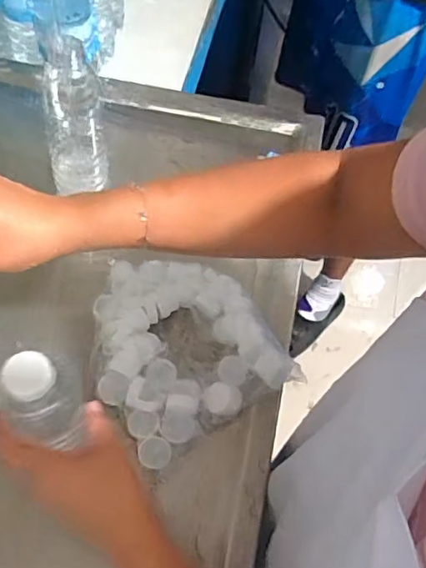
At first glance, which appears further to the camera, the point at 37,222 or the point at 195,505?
the point at 195,505

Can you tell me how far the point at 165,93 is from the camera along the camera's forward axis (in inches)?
30.47

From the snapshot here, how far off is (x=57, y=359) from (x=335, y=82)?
30.03 inches

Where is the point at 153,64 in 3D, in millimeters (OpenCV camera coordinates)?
(-95, -328, 891)

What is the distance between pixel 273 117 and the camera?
771 millimetres

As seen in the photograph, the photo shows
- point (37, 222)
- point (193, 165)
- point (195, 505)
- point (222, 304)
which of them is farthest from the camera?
point (193, 165)

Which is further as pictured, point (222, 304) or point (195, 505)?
point (222, 304)

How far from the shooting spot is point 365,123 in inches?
43.26

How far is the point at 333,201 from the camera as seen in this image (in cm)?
42.3

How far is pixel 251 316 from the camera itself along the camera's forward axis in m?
0.578

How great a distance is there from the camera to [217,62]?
4.929ft

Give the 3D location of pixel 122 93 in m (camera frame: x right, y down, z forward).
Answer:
(-0.125, -0.250, 0.776)

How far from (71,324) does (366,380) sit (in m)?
0.360

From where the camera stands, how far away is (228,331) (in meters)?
0.580

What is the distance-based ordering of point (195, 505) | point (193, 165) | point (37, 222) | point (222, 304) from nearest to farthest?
point (37, 222), point (195, 505), point (222, 304), point (193, 165)

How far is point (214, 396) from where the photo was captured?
0.538 metres

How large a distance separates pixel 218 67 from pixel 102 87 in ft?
2.689

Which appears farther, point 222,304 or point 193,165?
point 193,165

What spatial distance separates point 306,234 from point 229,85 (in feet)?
4.073

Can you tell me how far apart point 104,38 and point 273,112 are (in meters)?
0.296

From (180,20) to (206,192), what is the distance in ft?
2.038

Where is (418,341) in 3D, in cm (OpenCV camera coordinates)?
(11.5, 3.5, 31.3)

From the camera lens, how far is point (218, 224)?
16.96 inches
